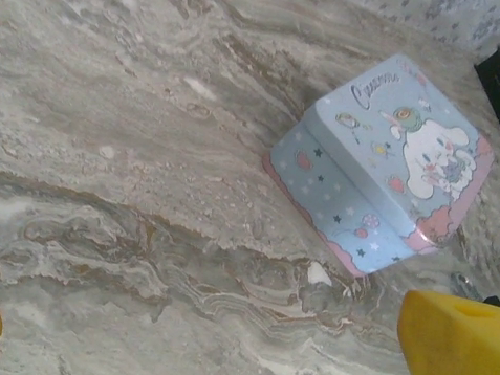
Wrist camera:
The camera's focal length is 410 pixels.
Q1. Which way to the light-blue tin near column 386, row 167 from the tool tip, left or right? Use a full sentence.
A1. To reach the light-blue tin near column 386, row 167, the hand has to go right.

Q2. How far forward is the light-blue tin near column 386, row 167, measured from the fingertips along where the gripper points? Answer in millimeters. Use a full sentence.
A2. Along the tool axis, the light-blue tin near column 386, row 167 sits beyond the tool tip by 187 millimeters.

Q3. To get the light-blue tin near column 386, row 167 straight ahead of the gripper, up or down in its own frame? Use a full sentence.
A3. To aim directly at the light-blue tin near column 386, row 167, the end effector must shift, in its own frame, down.

